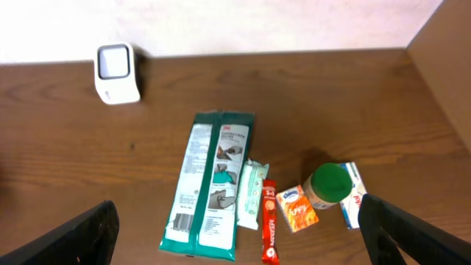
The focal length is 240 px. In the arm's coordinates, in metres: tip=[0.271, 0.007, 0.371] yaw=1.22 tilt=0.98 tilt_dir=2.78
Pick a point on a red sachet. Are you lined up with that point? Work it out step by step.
Red sachet: at (268, 242)
Going straight down, the gripper lands at: (231, 264)
Error right in the image ≈ 0.065 m
Error up in the image ≈ 0.034 m
Image right, in the arm's axes = (cos(yaw), sin(yaw)) = (cos(1.22), sin(1.22)) = (0.344, 0.939)
Image up, in the arm's axes = (-sin(yaw), cos(yaw)) = (-0.939, 0.344)
Move = error right * image right + error up * image up = 0.065 * (0.344, 0.939) + 0.034 * (-0.939, 0.344) = (-0.010, 0.073) m
Goal = tip + move = (0.271, 0.007) + (-0.010, 0.073) = (0.261, 0.080) m
Distance to move = sqrt((-0.010)^2 + 0.073^2) = 0.074 m
Lined up (within 0.02 m)? 0.074 >= 0.02, so no
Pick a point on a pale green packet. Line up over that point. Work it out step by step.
Pale green packet: at (255, 170)
Going straight down, the gripper lands at: (231, 264)
Error right in the image ≈ 0.046 m
Error up in the image ≈ 0.164 m
Image right, in the arm's axes = (cos(yaw), sin(yaw)) = (cos(1.22), sin(1.22)) = (0.344, 0.939)
Image up, in the arm's axes = (-sin(yaw), cos(yaw)) = (-0.939, 0.344)
Move = error right * image right + error up * image up = 0.046 * (0.344, 0.939) + 0.164 * (-0.939, 0.344) = (-0.138, 0.100) m
Goal = tip + move = (0.271, 0.007) + (-0.138, 0.100) = (0.133, 0.107) m
Distance to move = sqrt((-0.138)^2 + 0.100^2) = 0.170 m
Already lined up (within 0.02 m)? 0.170 >= 0.02, so no
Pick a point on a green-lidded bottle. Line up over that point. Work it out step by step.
Green-lidded bottle: at (327, 185)
Going straight down, the gripper lands at: (231, 264)
Error right in the image ≈ 0.163 m
Error up in the image ≈ 0.115 m
Image right, in the arm's axes = (cos(yaw), sin(yaw)) = (cos(1.22), sin(1.22)) = (0.344, 0.939)
Image up, in the arm's axes = (-sin(yaw), cos(yaw)) = (-0.939, 0.344)
Move = error right * image right + error up * image up = 0.163 * (0.344, 0.939) + 0.115 * (-0.939, 0.344) = (-0.052, 0.193) m
Goal = tip + move = (0.271, 0.007) + (-0.052, 0.193) = (0.219, 0.200) m
Distance to move = sqrt((-0.052)^2 + 0.193^2) = 0.200 m
Already lined up (within 0.02 m)? 0.200 >= 0.02, so no
